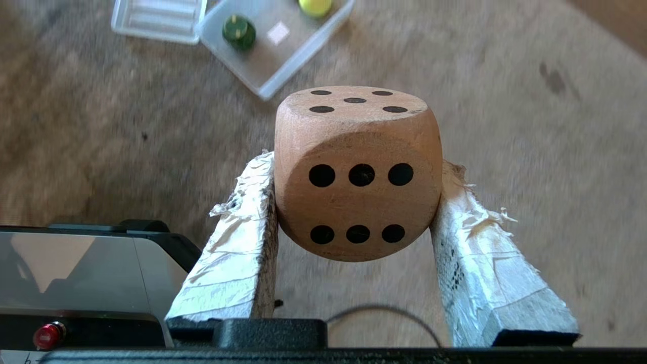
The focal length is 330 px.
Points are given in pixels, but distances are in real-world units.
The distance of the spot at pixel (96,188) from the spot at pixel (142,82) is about 0.24 m.
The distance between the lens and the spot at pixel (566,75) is 0.67 m.
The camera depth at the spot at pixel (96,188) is 0.66 m.
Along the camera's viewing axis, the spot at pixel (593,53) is 0.68 m out.
